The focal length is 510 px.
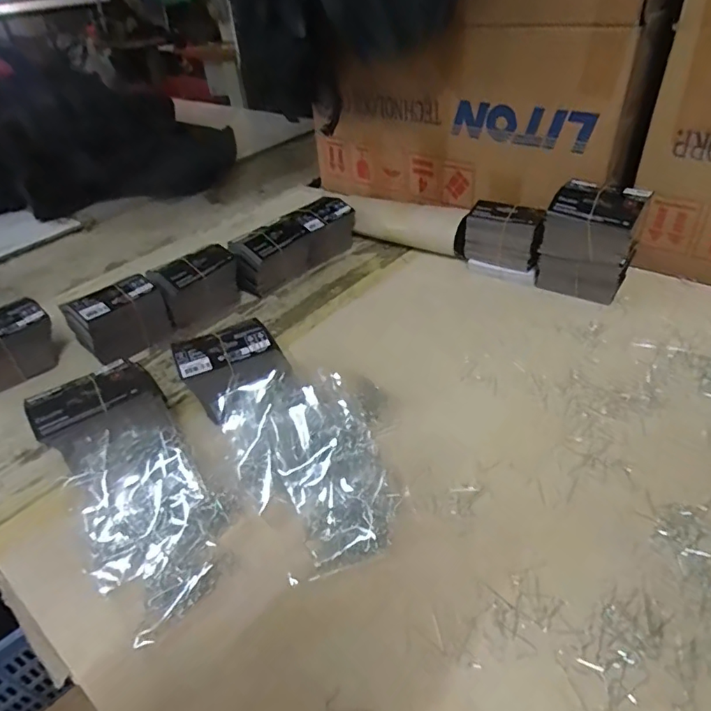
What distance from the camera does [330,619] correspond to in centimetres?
37.0

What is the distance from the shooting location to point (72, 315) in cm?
59.3

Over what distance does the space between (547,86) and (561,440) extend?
49.2cm

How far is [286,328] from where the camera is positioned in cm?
66.9

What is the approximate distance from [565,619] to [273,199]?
90.0cm

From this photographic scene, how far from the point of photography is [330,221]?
0.787 metres

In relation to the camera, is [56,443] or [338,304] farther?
[338,304]

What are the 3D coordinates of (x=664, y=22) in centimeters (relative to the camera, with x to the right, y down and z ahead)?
(36.3, -39.2, 59.8)

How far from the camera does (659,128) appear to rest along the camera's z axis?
2.089ft

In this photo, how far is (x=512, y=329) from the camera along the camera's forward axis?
0.631m

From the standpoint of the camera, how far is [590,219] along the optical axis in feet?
1.959

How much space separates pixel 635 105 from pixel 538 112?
0.401 feet

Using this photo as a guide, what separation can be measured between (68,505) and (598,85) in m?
0.770

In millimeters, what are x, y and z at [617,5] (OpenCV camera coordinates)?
(306, -408, 594)

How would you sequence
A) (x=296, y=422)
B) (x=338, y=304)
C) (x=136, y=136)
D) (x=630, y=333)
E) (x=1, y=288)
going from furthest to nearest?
(x=136, y=136), (x=1, y=288), (x=338, y=304), (x=630, y=333), (x=296, y=422)

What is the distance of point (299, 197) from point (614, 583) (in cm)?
86.9

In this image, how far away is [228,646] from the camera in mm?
359

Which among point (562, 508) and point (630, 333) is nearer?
point (562, 508)

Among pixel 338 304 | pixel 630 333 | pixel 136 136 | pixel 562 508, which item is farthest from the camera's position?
pixel 136 136

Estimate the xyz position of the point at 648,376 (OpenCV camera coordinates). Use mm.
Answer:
(319, 23, 554)

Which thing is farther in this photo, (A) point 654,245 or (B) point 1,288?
(B) point 1,288

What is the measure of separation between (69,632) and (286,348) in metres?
0.338

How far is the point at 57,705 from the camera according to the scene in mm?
932
